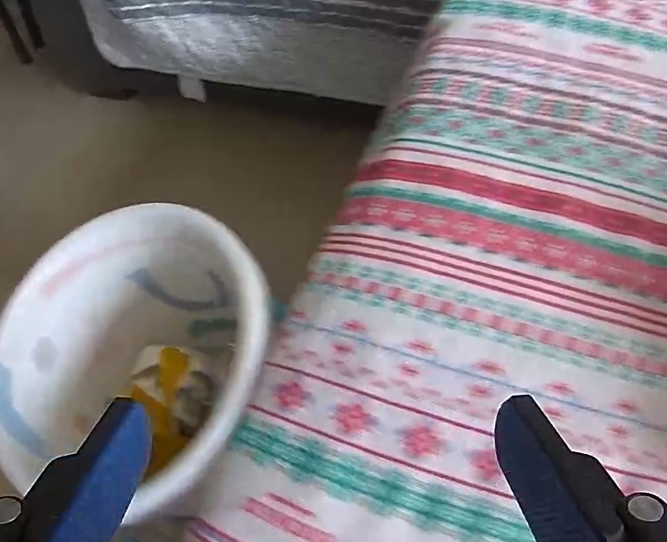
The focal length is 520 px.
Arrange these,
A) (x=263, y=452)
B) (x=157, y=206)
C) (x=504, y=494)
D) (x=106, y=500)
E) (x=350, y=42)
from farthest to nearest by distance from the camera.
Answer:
(x=350, y=42)
(x=157, y=206)
(x=263, y=452)
(x=504, y=494)
(x=106, y=500)

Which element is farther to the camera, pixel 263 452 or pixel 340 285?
pixel 340 285

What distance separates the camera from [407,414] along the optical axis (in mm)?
195

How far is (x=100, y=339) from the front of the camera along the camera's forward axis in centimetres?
34.9

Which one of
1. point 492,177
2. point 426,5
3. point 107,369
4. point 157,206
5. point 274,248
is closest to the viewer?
point 492,177

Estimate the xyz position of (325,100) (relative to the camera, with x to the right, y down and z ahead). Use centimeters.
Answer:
(-1.0, -21.4, 63.1)

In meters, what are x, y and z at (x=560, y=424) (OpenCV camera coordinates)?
(0.087, 0.059, 0.181)

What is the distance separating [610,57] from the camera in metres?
0.28

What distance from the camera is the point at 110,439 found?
3.64 inches

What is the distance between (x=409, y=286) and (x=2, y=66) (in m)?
1.45

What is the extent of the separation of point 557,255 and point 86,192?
0.77 m

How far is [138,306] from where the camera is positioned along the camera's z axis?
1.187 feet

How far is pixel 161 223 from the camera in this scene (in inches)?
11.77

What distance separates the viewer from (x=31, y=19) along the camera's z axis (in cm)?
107.1

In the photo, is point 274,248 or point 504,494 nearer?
point 504,494

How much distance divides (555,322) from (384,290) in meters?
0.07

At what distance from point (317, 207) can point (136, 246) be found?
37.3cm

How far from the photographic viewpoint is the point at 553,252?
0.22 meters

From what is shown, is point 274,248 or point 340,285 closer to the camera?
point 340,285

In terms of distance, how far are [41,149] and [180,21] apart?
482 mm

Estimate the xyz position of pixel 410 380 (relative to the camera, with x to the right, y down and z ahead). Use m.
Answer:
(0.030, 0.043, 0.202)

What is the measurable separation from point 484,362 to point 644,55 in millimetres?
235

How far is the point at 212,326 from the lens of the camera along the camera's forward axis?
1.323 ft
